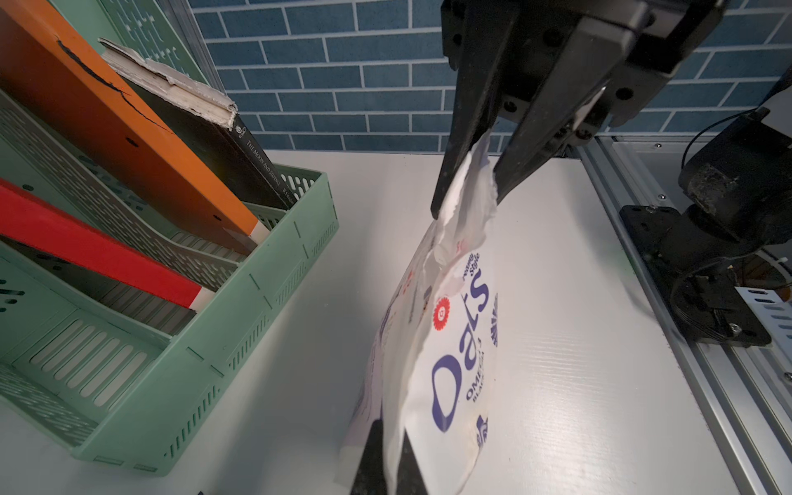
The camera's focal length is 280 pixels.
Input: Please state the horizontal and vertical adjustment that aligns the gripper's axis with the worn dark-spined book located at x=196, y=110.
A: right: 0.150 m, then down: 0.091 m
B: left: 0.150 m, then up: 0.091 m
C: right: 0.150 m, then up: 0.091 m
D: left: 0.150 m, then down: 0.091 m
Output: B: left: 0.150 m, then up: 0.091 m
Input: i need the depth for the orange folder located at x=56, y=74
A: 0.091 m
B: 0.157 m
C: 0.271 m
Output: B: 0.157 m
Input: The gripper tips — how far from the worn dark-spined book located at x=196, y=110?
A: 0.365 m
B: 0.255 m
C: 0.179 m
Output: B: 0.255 m
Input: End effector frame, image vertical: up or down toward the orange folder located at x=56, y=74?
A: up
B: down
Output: A: up
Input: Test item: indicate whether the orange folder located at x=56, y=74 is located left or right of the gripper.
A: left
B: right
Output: A: left
